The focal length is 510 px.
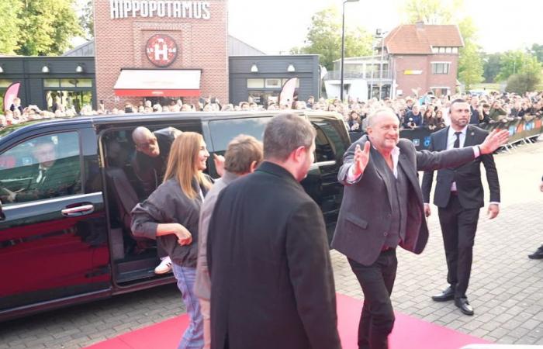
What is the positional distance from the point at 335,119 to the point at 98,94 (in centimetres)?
2461

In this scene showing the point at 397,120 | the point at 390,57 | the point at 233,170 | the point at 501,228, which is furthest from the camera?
the point at 390,57

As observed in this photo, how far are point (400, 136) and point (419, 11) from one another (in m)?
72.0

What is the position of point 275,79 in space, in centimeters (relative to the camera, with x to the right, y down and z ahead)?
(25, -557, 2967)

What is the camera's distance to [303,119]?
2.29 metres

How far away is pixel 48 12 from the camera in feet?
157

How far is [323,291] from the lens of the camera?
2.07 metres

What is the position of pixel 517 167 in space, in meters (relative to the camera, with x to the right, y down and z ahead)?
(6.88, -0.18, 14.12)

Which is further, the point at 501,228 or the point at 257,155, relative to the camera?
the point at 501,228

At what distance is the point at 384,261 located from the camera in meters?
3.52

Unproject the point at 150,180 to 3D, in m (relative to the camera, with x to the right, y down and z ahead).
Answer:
(-1.22, 0.06, 5.11)

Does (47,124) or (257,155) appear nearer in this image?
(257,155)

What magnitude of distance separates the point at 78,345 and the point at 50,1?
167 feet

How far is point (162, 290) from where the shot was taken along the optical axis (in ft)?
18.6

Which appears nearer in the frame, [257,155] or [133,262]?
[257,155]

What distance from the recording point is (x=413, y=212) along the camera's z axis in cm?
371

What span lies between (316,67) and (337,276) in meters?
24.3

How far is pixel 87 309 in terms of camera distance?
199 inches

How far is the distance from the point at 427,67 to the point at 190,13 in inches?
1926

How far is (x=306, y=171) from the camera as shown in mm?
2262

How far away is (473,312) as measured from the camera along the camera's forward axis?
4.76 metres

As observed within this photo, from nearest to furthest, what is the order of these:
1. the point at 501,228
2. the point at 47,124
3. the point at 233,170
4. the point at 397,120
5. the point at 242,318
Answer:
the point at 242,318 → the point at 233,170 → the point at 397,120 → the point at 47,124 → the point at 501,228

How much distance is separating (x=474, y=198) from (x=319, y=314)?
314 cm
